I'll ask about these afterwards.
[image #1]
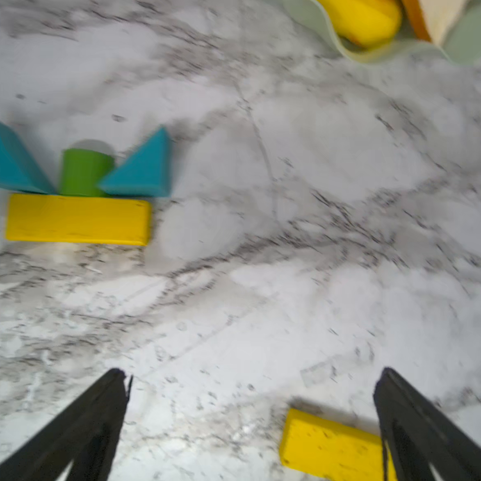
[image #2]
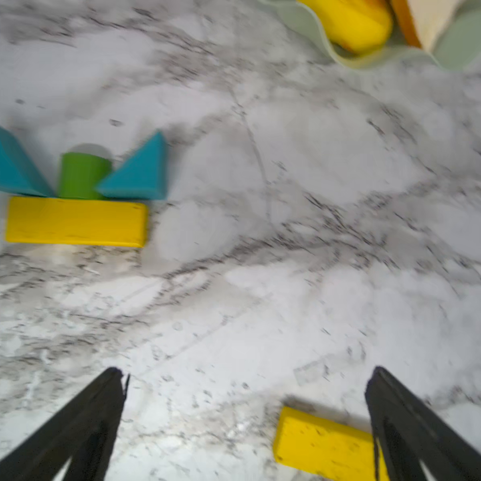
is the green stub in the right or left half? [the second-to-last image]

Left.

